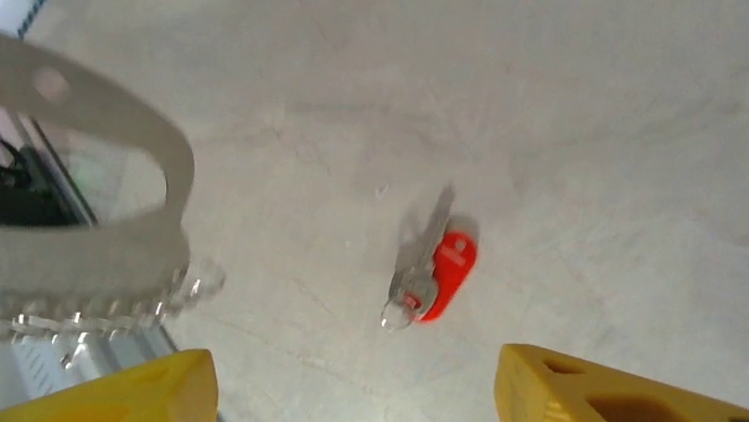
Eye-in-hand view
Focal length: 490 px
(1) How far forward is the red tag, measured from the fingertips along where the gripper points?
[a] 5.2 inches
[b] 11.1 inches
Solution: [a] 5.2 inches
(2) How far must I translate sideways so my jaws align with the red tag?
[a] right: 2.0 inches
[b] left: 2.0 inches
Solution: [a] right: 2.0 inches
